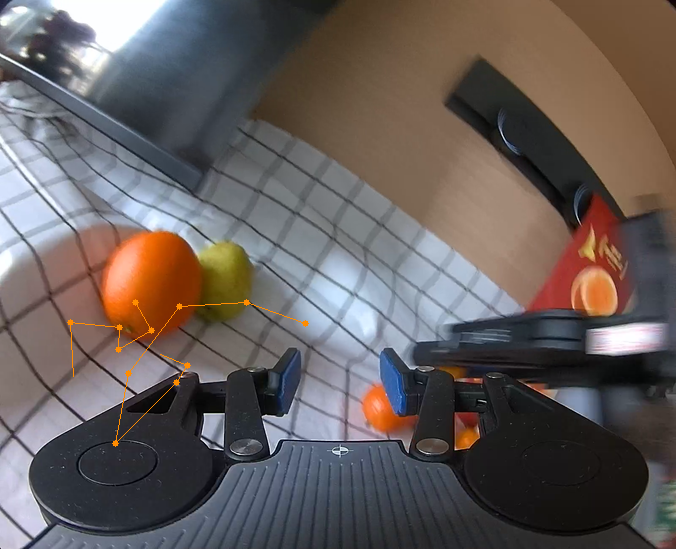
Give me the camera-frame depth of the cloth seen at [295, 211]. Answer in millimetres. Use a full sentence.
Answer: The range from the camera to the cloth seen at [295, 211] is 320 millimeters.
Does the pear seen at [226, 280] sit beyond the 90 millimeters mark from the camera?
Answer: yes
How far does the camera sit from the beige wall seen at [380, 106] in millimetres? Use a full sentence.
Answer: The beige wall seen at [380, 106] sits 329 millimeters from the camera.
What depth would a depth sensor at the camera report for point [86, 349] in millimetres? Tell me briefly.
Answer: The range from the camera to point [86, 349] is 149 millimeters.
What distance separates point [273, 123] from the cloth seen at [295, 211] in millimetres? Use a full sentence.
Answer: A string stretched from point [273, 123] to the cloth seen at [295, 211] would measure 119 millimeters.
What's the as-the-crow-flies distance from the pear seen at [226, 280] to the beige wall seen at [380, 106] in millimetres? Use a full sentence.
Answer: From the pear seen at [226, 280] to the beige wall seen at [380, 106] it is 262 millimeters.
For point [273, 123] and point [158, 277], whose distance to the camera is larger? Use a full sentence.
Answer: Of the two, point [273, 123] and point [158, 277], the farther is point [273, 123].
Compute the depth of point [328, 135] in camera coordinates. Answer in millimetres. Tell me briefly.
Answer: In camera coordinates, point [328, 135] has a depth of 343 millimeters.
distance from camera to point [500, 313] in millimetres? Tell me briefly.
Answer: From the lens, point [500, 313] is about 396 millimeters away.
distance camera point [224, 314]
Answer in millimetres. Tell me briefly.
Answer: Point [224, 314] has a depth from the camera of 247 millimeters.
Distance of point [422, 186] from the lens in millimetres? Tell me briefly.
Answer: The distance between the lens and point [422, 186] is 358 millimeters.
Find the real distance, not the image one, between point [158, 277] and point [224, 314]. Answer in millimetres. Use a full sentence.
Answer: In the real scene, point [158, 277] and point [224, 314] are separated by 82 millimeters, point to point.
